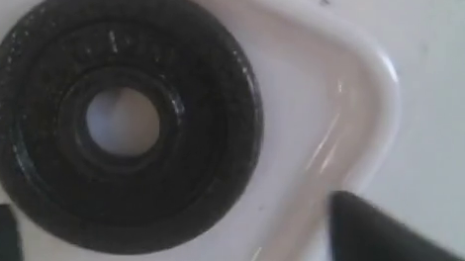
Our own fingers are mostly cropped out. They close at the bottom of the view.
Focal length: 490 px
Based on this wrist cam shot, is the plate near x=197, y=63 left of where the TCP is now?
no

How much does the wrist need to advance for the fingertips to be even with the plate? A rough figure will do. Don't use digits.
five centimetres

Which vertical adjustment, up or down in the camera picture, aims the jaws straight at the plate?
up

